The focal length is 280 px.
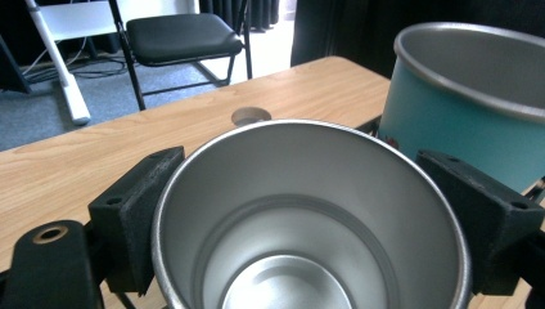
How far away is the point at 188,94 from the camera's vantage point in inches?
57.41

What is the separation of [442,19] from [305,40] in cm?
60.4

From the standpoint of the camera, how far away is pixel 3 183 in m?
0.248

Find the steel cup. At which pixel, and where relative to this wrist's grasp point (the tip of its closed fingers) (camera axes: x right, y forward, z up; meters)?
[309,218], offset (0.004, -0.009, -0.016)

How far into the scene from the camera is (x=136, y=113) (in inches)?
13.33

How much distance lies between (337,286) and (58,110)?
1664 mm

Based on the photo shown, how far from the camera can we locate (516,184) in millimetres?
111

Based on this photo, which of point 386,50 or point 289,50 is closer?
point 386,50

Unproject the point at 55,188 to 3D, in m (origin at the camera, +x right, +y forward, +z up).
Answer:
(-0.194, 0.248, -0.030)

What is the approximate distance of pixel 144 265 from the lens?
0.072 meters

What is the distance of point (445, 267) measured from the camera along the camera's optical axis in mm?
67

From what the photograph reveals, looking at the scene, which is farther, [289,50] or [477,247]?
[289,50]

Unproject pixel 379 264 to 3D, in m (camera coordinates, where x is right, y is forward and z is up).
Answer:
(0.036, 0.093, -0.037)

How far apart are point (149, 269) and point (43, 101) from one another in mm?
1762

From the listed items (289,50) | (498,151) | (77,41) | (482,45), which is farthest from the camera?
(289,50)

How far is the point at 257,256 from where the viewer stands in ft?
0.353

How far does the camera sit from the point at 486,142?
10.0 centimetres

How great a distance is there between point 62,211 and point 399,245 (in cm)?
25.9
